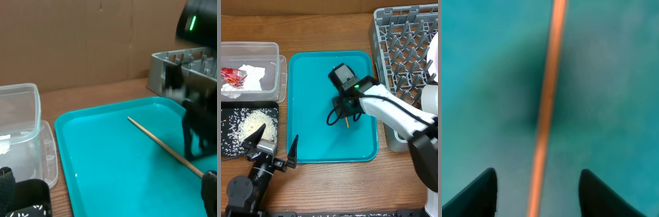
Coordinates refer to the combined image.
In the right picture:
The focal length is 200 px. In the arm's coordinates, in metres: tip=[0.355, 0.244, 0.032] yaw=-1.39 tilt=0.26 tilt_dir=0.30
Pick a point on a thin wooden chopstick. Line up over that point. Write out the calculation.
Thin wooden chopstick: at (545, 108)
Going straight down, the gripper lands at: (538, 153)
Offset right in the image ≈ 0.003 m
Offset up in the image ≈ 0.029 m
Image right, in the arm's axes = (cos(yaw), sin(yaw)) = (cos(-1.39), sin(-1.39)) = (0.180, -0.984)
Image up, in the arm's axes = (-sin(yaw), cos(yaw)) = (0.984, 0.180)
Move = offset right · image right + offset up · image up = 0.003 · (0.180, -0.984) + 0.029 · (0.984, 0.180) = (0.029, 0.002) m
Target = tip + move = (0.355, 0.244) + (0.029, 0.002) = (0.384, 0.246) m
Distance to move = √(0.029² + 0.002²) = 0.029 m
Lined up before the move (within 0.02 m)? 0.029 ≥ 0.02, so no
